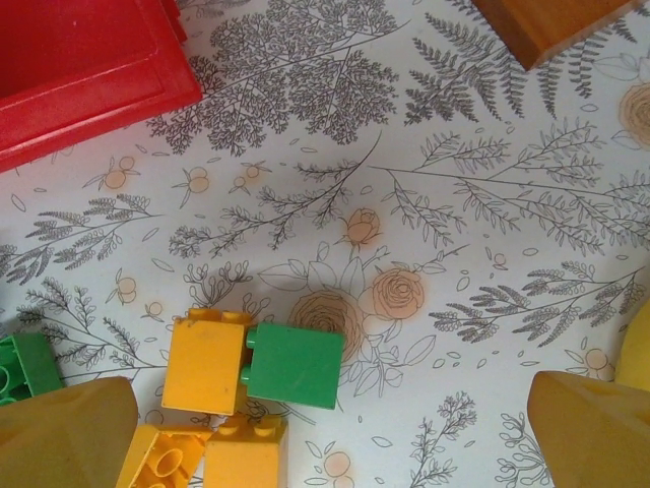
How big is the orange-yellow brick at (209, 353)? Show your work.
Actual size ≈ 4.3 cm
Opposite edges: (202, 411), (215, 310)
Size in the image = sqrt((215 - 202)^2 + (411 - 310)^2) = 102 px
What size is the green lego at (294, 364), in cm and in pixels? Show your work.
Actual size ≈ 3.8 cm
Opposite edges: (252, 358), (340, 372)
Size in the image = sqrt((340 - 252)^2 + (372 - 358)^2) = 89 px
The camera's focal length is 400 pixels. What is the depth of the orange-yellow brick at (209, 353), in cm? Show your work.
Depth = focal length * actual size / size in the image = 400 * 4.3 / 102 = 16.9 cm
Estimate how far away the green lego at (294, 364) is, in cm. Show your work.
Depth = focal length * actual size / size in the image = 400 * 3.8 / 89 = 17.1 cm
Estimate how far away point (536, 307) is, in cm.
20.2
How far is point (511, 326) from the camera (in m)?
0.201
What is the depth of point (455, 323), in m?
0.202
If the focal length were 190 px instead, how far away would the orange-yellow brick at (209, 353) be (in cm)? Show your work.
Depth = focal length * actual size / size in the image = 190 * 4.3 / 102 = 8.0 cm
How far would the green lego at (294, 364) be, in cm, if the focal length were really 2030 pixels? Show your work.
Depth = focal length * actual size / size in the image = 2030 * 3.8 / 89 = 86.7 cm
